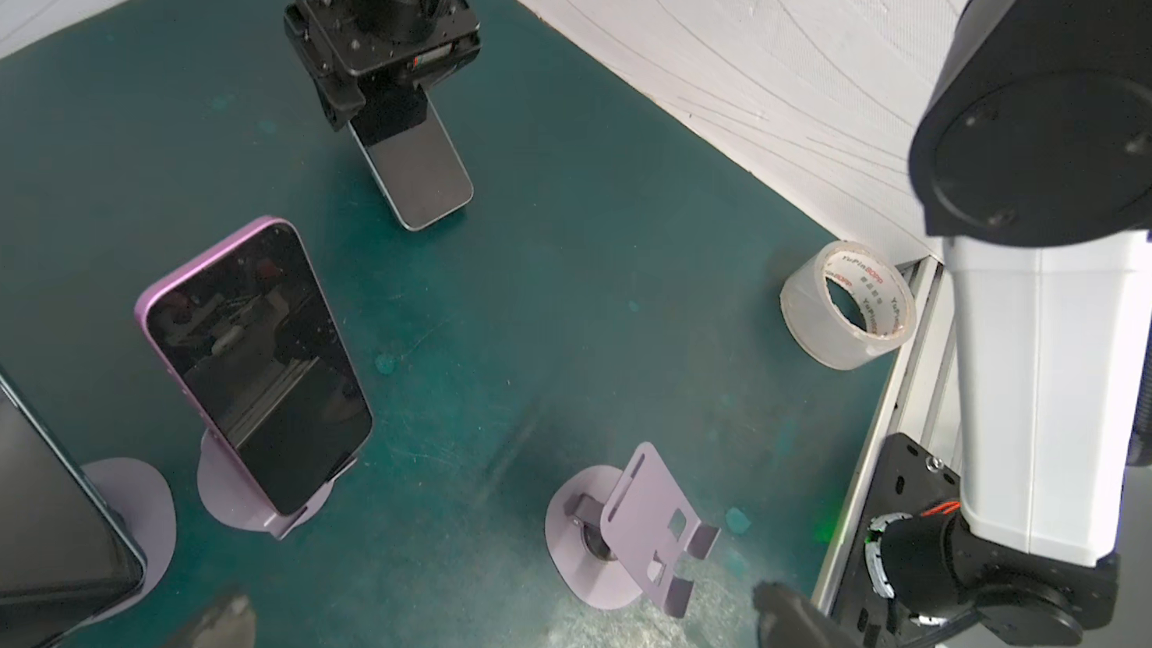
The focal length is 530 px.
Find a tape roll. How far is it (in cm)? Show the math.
Location: (837, 343)
Opposite edges: (801, 347), (895, 269)
Apparent span = sqrt((895 - 801)**2 + (347 - 269)**2) = 122 px
Actual span ~ 10.4 cm
Distance from the camera = focal length * actual span / apparent span = 530 * 10.4 / 122 = 45.2 cm
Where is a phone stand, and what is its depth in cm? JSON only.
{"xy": [619, 522], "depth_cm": 27.9}
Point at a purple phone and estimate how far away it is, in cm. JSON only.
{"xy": [234, 320], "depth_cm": 22.2}
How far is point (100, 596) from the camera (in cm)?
24.8
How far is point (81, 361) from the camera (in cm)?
33.8
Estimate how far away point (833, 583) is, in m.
0.385
